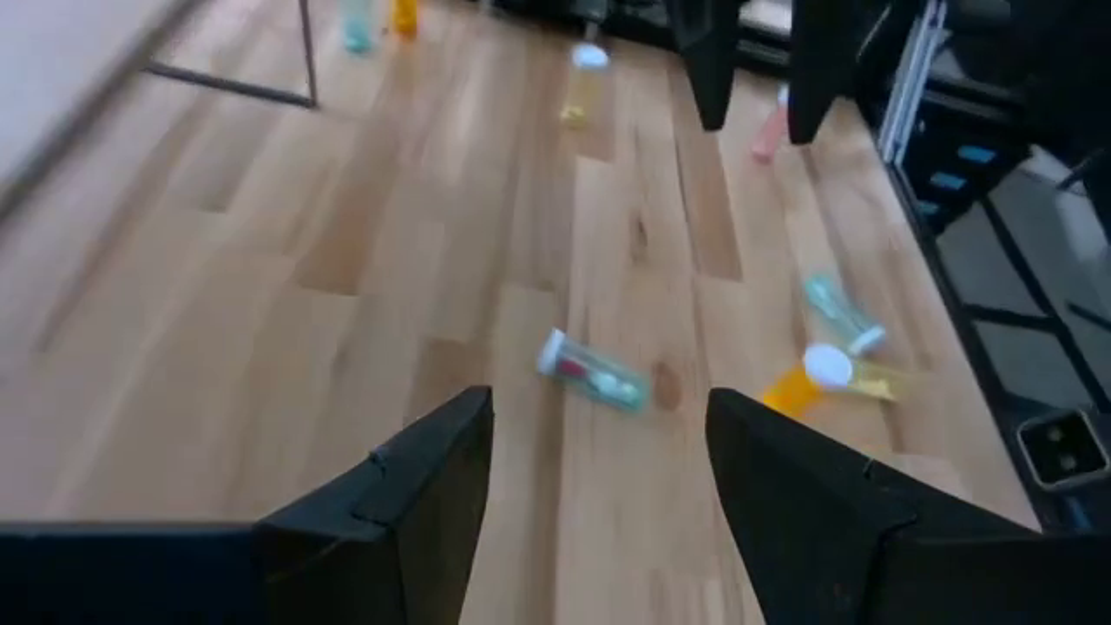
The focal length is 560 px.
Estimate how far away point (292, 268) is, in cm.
33.7
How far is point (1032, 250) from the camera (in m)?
2.14
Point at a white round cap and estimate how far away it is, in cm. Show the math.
Location: (827, 363)
Edge pixels: (828, 344), (828, 388)
Apparent span = 388 − 344 = 44 px
Real span ≈ 2.5 cm
Depth = focal length × real span / apparent span = 560 × 2.5 / 44 = 31.8 cm
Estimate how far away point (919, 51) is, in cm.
54.6
